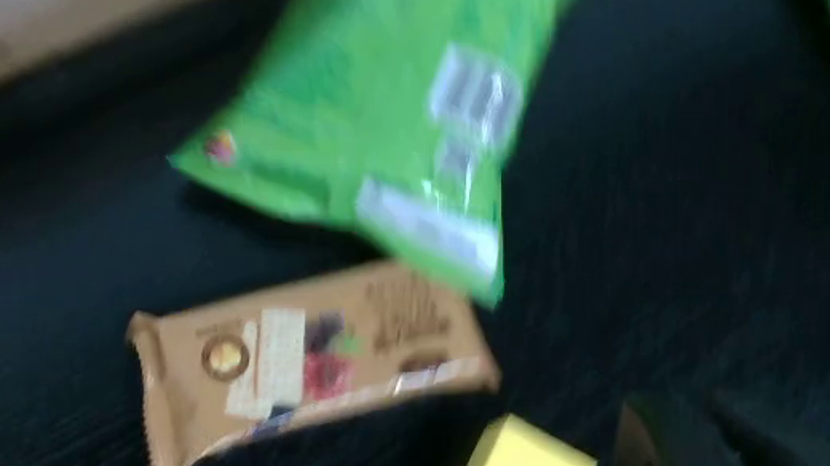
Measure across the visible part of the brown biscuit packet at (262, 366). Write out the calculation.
Actual span ≈ 12.9 cm
Edges: (145, 399), (469, 309)
Span in pixels = √((469 − 145)² + (399 − 309)²) = 336 px
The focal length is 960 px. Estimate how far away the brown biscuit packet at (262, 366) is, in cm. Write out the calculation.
Depth = focal length × actual span / span in pixels = 960 × 12.9 / 336 = 36.9 cm
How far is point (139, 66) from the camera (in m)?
0.432
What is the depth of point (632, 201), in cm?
42.8
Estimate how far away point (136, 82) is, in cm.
43.0
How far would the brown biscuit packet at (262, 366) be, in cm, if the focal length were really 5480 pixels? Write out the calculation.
Depth = focal length × actual span / span in pixels = 5480 × 12.9 / 336 = 210.4 cm
